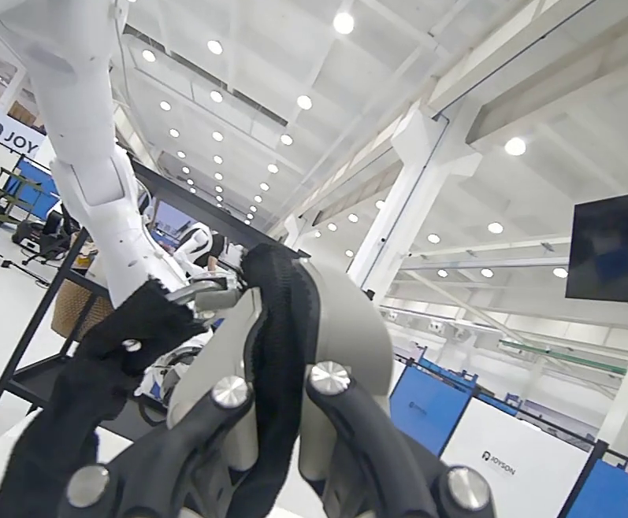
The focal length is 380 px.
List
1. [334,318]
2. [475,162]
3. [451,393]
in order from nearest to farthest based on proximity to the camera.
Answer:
[334,318] < [451,393] < [475,162]

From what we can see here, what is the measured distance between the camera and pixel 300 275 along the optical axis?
0.391ft

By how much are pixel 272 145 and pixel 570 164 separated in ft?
14.283

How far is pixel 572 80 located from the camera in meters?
3.249

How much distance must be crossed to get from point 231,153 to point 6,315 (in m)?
5.153

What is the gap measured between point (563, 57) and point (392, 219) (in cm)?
205.8

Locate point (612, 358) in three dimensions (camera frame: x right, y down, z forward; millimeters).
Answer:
(3561, 1186, 4461)

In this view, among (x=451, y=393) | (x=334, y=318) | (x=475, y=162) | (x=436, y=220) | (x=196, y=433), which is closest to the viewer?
(x=196, y=433)

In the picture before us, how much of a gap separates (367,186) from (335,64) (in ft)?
5.537

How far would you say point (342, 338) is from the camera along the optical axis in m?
0.103

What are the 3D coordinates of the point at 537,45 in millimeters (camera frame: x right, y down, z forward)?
(1930, -1854, 3411)

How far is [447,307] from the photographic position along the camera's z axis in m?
6.110

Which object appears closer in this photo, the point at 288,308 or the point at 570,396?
the point at 288,308

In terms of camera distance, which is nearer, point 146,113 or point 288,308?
point 288,308

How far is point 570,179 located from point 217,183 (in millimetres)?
5204

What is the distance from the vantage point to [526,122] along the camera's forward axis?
11.894 feet

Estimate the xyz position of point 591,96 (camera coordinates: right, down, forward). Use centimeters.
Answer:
(221.9, -130.7, 313.6)

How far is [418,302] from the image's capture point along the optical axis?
6.278 metres

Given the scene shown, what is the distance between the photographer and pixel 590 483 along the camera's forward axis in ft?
8.066

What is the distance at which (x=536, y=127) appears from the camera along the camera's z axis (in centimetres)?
393.2

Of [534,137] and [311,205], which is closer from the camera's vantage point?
[534,137]

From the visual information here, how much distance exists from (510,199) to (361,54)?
2.543 metres

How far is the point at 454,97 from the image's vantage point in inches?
154.14
